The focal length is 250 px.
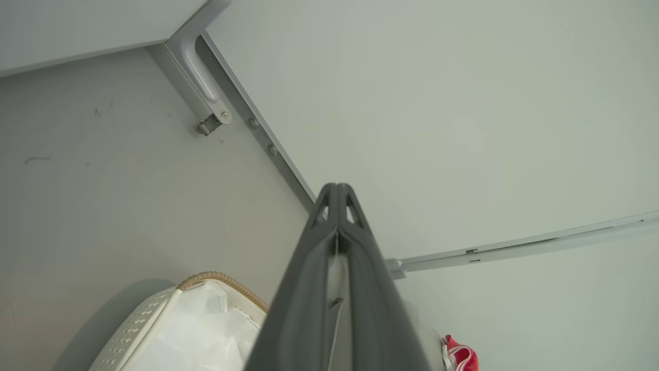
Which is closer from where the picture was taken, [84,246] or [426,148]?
[84,246]

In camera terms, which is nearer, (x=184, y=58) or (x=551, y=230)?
(x=184, y=58)

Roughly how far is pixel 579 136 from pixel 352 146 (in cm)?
49.8

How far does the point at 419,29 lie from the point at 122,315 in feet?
2.280

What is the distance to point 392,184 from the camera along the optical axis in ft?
2.317

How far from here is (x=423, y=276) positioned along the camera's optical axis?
897 millimetres

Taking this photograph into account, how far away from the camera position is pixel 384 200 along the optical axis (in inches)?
29.31

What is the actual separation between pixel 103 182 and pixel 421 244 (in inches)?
31.77

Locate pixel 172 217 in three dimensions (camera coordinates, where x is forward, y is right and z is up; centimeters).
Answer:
(47.0, -29.2, -7.2)

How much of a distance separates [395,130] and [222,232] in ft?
1.509

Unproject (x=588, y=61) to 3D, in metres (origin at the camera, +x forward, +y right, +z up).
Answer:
(0.443, 0.481, 0.218)

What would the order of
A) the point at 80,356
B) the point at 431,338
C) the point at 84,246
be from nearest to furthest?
the point at 80,356 → the point at 84,246 → the point at 431,338

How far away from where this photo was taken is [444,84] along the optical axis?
0.530m

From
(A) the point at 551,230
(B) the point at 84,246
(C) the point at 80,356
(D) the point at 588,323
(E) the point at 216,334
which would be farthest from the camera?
(D) the point at 588,323

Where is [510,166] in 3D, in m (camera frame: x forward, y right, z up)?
(0.602, 0.437, 0.030)

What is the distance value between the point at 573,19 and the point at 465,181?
37.9 cm

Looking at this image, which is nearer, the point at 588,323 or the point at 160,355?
the point at 160,355

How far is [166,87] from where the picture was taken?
0.527 metres

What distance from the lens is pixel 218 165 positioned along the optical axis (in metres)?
0.594

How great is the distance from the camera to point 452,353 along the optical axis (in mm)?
572

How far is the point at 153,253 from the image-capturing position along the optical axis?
425 millimetres

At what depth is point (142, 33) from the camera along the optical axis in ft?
1.296

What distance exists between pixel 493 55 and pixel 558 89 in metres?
0.150
